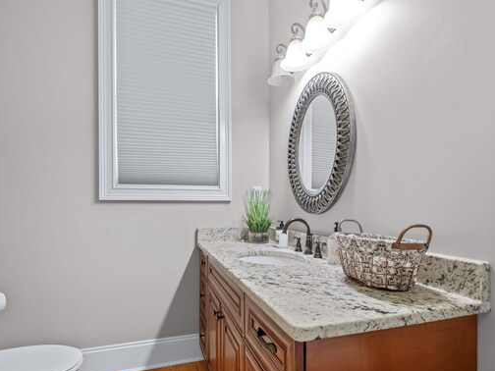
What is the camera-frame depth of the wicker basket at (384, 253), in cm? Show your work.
Edge pixels: (336, 239), (431, 239)
Real size parallel to the image plane ~ 28.4 cm
Apparent size = 431 - 336 = 95 px
Focal length ~ 280 px
Distance = focal length * real size / apparent size = 280 * 28.4 / 95 = 83.7 cm
